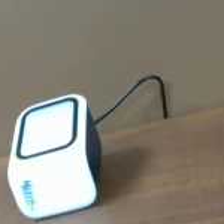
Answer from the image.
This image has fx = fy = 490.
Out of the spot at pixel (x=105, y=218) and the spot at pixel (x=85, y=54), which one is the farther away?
The farther one is the spot at pixel (x=85, y=54).
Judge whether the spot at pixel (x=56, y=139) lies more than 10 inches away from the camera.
Yes
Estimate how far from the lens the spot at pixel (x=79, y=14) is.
The depth is 23.7 inches.
